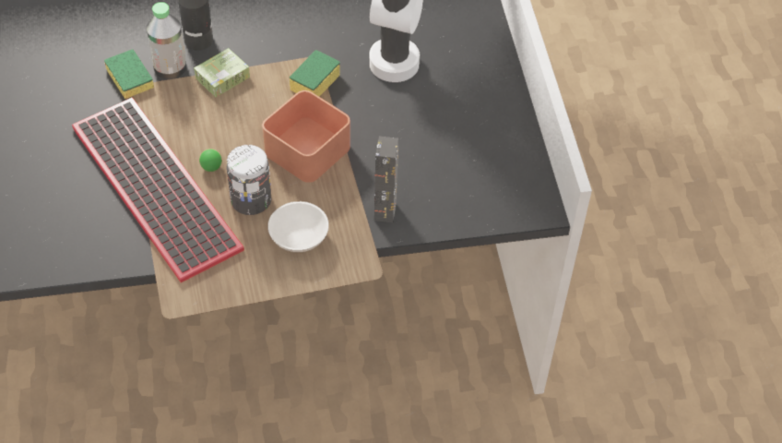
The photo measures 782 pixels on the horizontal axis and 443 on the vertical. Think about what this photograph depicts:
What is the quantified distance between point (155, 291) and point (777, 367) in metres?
1.438

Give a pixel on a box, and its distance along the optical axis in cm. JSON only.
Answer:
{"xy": [385, 178], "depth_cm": 225.3}

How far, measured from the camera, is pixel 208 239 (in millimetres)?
2301

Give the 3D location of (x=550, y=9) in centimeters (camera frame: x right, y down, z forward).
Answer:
(44.7, -59.4, 358.0)

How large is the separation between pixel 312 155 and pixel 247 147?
0.124 meters

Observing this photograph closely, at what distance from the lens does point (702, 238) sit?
10.190ft

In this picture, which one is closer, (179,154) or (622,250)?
(179,154)

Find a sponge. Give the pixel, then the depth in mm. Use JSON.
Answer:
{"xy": [129, 73], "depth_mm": 2529}

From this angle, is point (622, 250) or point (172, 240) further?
point (622, 250)

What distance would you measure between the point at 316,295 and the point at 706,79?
1.248 meters

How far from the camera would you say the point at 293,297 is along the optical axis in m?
2.973

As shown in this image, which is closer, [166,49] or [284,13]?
[166,49]

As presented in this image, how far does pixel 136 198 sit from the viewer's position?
2.350m

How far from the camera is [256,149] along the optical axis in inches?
90.27

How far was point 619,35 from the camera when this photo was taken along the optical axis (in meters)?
3.524

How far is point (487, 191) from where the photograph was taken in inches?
94.64

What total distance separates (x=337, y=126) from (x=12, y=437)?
1002mm

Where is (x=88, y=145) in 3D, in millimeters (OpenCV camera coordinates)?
(-575, -145, 2429)

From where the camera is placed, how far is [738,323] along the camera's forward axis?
2.959m
